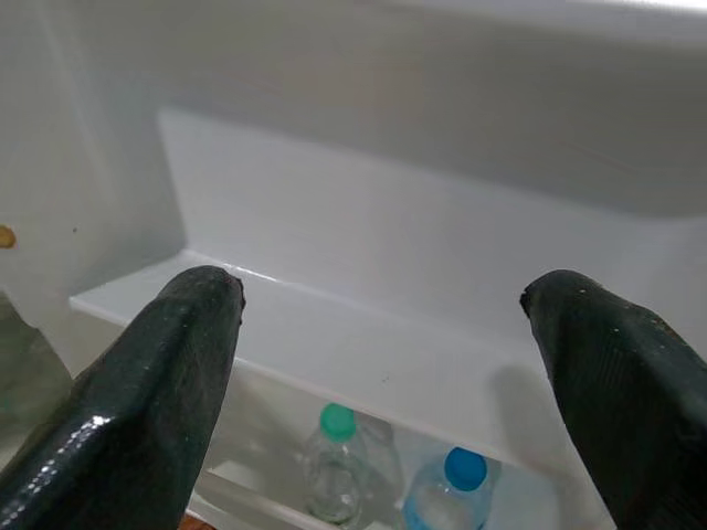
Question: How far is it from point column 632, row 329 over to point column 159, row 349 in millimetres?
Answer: 72 mm

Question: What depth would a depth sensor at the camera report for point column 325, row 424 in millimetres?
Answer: 373 mm

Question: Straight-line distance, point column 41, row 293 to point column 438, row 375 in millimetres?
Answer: 244 mm

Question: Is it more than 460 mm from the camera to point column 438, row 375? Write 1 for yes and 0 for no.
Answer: 0

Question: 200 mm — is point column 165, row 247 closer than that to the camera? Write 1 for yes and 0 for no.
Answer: 0

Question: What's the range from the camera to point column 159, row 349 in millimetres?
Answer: 63 mm

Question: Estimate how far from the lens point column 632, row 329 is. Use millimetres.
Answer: 68 mm

